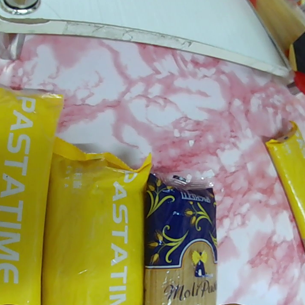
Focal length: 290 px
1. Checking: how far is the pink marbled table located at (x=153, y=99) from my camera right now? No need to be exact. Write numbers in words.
Twenty-nine centimetres
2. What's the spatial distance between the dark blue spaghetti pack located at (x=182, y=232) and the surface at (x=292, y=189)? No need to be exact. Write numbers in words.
Twenty-two centimetres
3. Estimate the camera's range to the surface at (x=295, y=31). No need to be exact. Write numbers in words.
Thirty-three centimetres
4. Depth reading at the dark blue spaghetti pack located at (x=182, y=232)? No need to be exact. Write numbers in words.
Twenty-two centimetres
